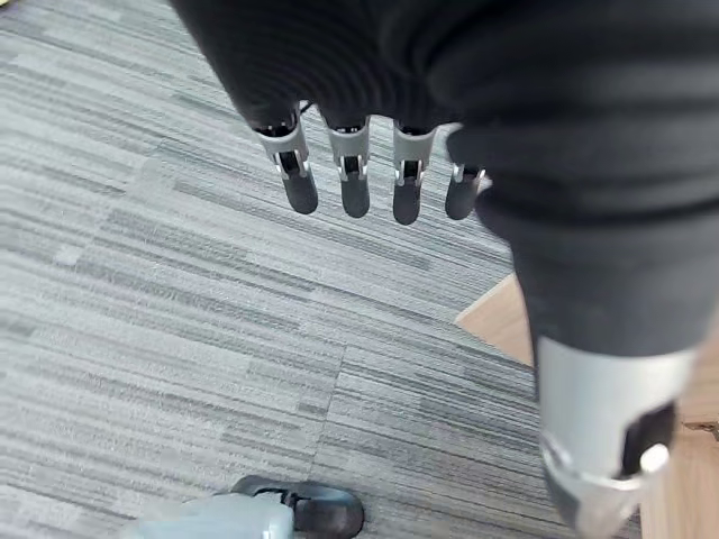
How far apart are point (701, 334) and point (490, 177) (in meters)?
0.044

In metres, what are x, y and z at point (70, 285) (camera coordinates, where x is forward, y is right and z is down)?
(0.494, -0.416, -0.005)

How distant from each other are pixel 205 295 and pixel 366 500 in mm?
366

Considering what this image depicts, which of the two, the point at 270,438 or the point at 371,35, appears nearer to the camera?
the point at 371,35

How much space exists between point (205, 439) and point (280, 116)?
0.466m

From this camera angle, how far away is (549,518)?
19.63 inches

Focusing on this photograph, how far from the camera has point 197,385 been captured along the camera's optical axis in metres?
0.476

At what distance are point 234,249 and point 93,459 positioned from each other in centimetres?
32.5

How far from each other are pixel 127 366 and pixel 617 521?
543mm

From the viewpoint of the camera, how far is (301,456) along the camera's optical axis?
469 mm

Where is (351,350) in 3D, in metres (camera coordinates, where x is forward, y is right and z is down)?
(0.535, -0.025, 0.094)

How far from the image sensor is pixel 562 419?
0.241 ft

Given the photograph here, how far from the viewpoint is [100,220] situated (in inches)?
21.21

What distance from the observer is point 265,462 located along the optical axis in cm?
45.9

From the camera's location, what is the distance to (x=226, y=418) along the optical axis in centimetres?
46.8

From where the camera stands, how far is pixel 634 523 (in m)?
0.538

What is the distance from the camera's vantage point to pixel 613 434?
0.223ft

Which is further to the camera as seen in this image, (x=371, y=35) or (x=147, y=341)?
(x=147, y=341)

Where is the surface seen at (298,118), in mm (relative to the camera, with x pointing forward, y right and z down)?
(113, -22, -55)

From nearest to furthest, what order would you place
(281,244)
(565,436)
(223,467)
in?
1. (565,436)
2. (223,467)
3. (281,244)

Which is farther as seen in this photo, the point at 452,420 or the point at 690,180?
the point at 452,420

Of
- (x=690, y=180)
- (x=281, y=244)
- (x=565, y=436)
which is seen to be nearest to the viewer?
(x=690, y=180)

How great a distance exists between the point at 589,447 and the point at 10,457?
0.599 meters
